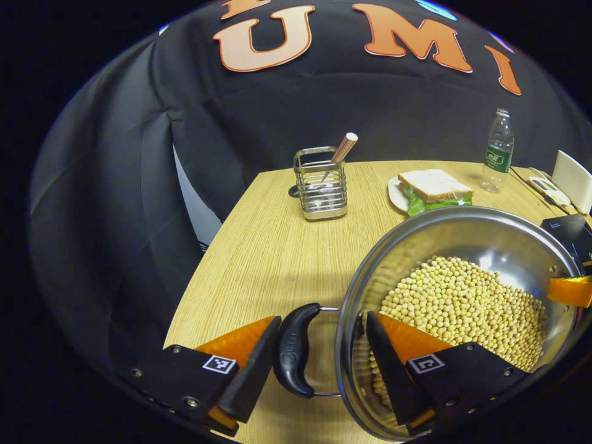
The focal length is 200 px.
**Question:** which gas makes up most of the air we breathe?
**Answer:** nitrogen

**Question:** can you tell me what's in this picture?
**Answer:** a gripper is at a metal pot of pale yellow beans on a wooden table, with a sandwich, a bottle and a wire basket behind it and big orange letters on a dark cloth backdrop.

**Question:** Tell me how far into the scene the soybeans seen at 468,308 sits, measured from the camera. Reply in plain English.
**Answer:** Maybe 109 millimetres.

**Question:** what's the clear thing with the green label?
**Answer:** a plastic bottle

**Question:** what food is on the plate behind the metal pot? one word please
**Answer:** sandwich

